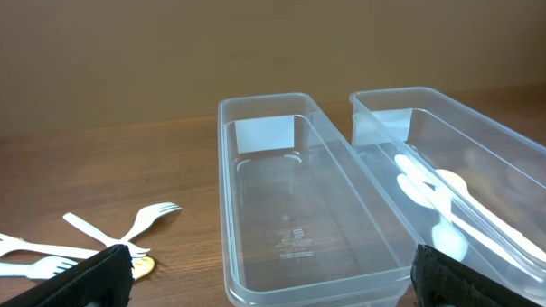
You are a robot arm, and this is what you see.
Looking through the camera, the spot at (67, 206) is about 38 cm away.
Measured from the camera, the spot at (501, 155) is 33 cm away.
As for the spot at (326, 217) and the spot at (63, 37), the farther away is the spot at (63, 37).
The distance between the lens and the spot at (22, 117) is 55 cm.
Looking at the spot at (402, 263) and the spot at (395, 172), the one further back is the spot at (395, 172).
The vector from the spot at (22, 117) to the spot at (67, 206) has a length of 30 cm.
